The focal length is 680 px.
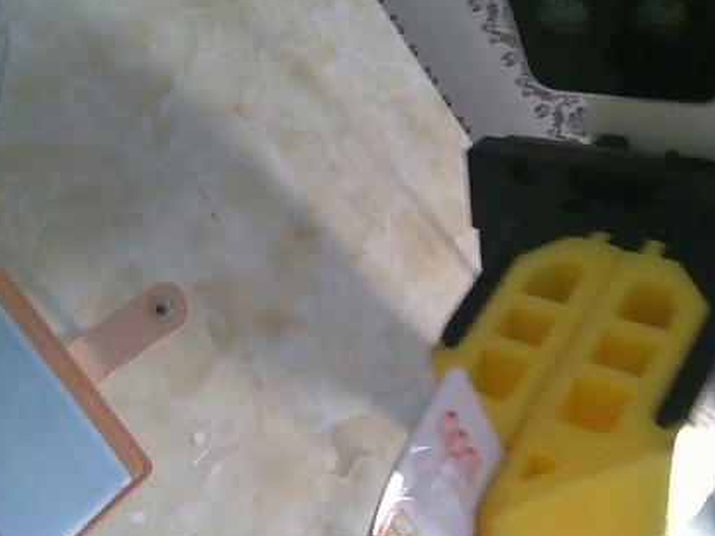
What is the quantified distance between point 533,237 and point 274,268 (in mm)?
251

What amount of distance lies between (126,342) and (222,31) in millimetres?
228

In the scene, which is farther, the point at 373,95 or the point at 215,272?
the point at 373,95

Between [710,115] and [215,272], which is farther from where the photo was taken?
[215,272]

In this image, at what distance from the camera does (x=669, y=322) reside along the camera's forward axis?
12.8 centimetres

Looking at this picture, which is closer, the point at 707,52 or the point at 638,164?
the point at 707,52

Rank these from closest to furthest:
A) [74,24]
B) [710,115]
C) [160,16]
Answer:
1. [710,115]
2. [74,24]
3. [160,16]

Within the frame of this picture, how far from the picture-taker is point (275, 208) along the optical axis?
404mm

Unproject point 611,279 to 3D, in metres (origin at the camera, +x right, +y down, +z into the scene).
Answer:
(0.050, 0.002, 0.134)

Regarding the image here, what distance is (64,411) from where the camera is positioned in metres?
0.256

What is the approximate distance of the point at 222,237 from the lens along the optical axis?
1.195 feet

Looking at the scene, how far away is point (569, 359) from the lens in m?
0.126

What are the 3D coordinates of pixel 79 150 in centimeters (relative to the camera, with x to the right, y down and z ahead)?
(-13.0, -5.5, 32.1)

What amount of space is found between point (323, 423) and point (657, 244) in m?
0.258

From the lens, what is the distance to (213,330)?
33.5cm

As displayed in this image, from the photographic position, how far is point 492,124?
70.1cm

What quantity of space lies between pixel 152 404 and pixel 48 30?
0.190 metres

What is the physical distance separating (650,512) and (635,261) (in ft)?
0.157

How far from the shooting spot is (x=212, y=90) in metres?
0.405

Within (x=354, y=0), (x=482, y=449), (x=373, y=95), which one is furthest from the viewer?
(x=354, y=0)

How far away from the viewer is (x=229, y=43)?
0.433 meters

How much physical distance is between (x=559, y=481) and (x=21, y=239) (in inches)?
9.76

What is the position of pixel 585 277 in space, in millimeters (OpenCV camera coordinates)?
(46, 2, 136)
